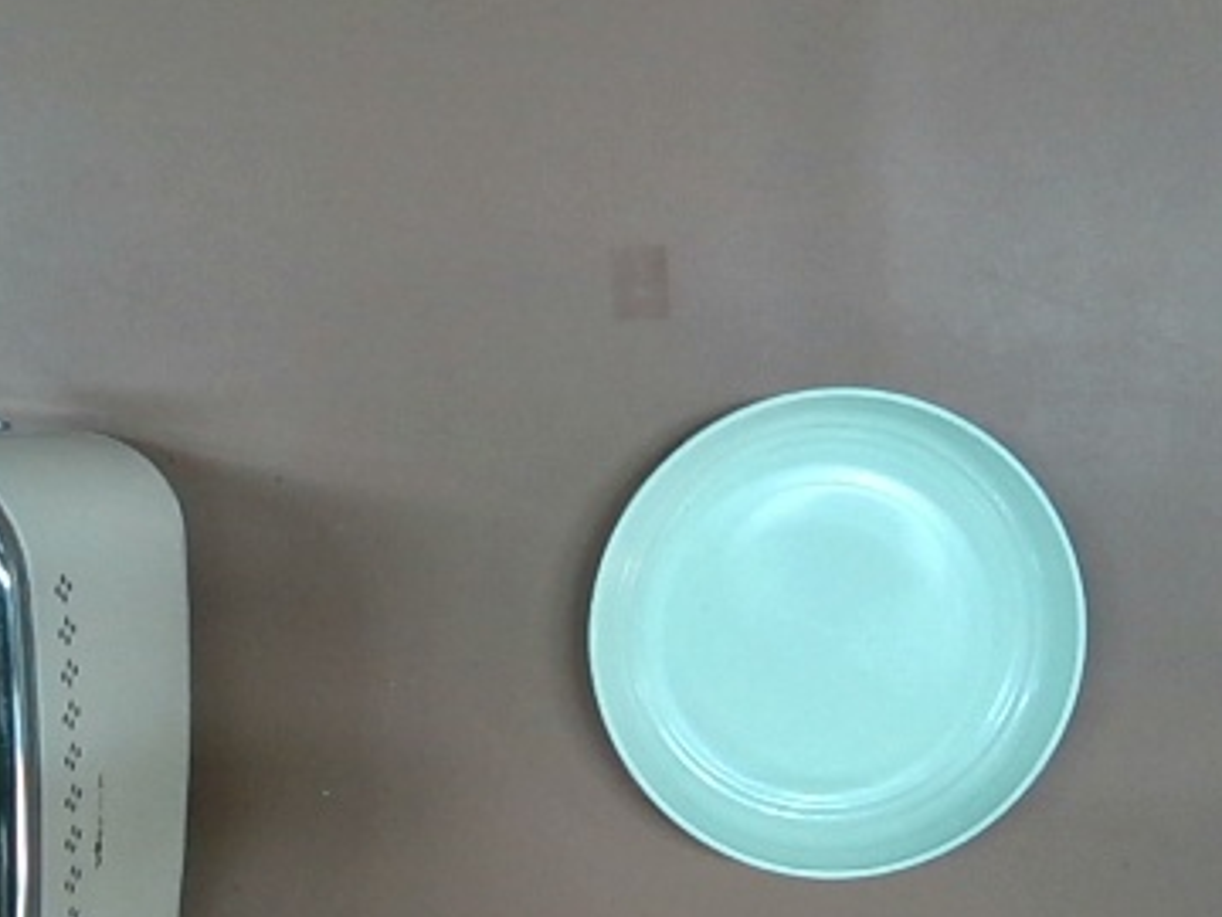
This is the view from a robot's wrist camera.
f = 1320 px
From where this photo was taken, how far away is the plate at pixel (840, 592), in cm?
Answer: Roughly 54.2 centimeters
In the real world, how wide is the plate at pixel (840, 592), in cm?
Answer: Roughly 20.0 centimeters
